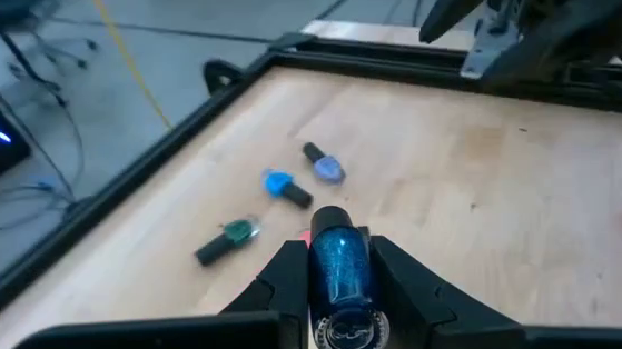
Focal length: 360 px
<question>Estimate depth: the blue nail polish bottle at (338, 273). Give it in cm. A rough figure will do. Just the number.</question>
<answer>8</answer>
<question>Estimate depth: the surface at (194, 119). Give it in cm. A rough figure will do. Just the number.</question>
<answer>46</answer>
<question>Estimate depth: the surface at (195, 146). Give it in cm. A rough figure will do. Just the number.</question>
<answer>44</answer>
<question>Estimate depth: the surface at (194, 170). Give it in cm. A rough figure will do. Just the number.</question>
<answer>41</answer>
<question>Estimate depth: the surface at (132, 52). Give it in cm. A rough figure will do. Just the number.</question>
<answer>304</answer>
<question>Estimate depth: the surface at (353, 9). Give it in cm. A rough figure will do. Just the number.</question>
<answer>310</answer>
